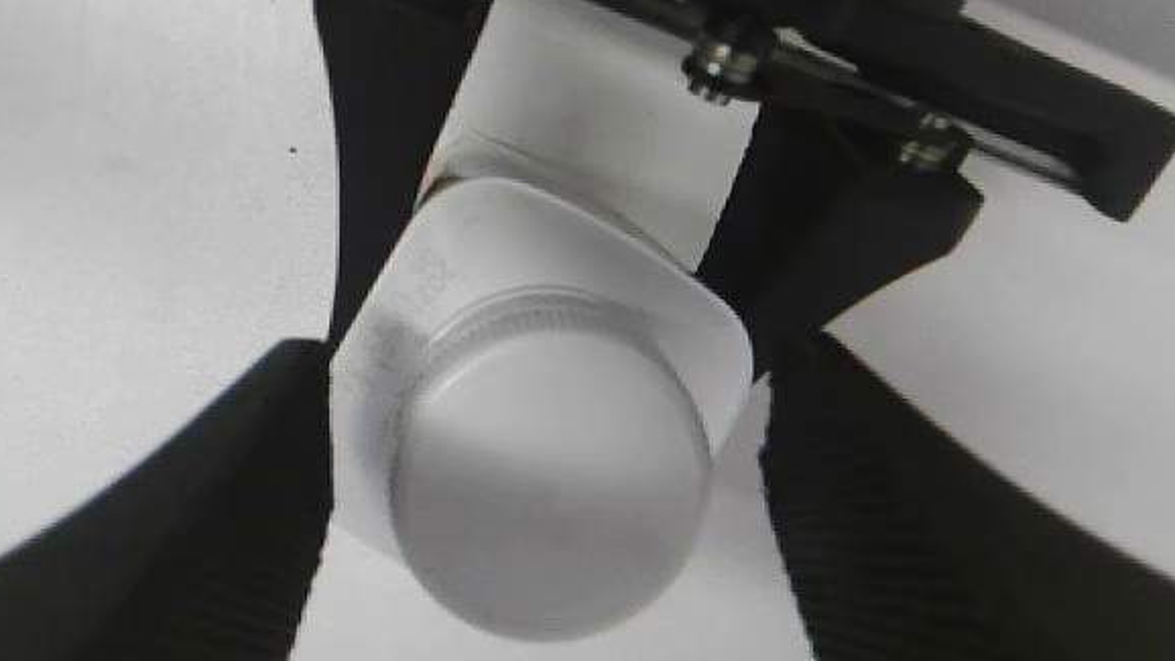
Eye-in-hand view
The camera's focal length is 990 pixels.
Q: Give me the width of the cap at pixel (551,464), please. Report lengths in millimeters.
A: 34 millimeters.
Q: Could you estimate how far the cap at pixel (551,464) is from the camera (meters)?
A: 0.108 meters.
